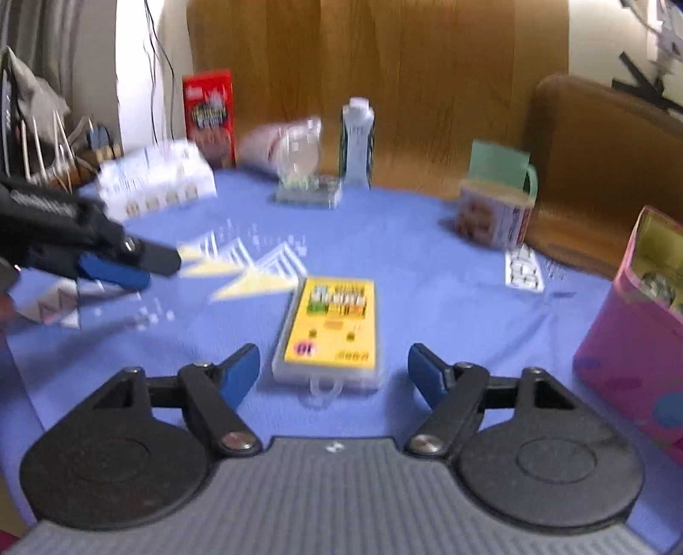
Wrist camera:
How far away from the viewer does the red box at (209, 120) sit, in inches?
18.4 in
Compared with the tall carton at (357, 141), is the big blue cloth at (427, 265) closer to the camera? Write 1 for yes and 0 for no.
1
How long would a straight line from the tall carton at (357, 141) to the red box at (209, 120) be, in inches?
10.4 in
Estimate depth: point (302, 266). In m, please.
0.235 m
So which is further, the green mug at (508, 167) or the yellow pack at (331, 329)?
the green mug
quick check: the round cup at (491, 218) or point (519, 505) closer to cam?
point (519, 505)
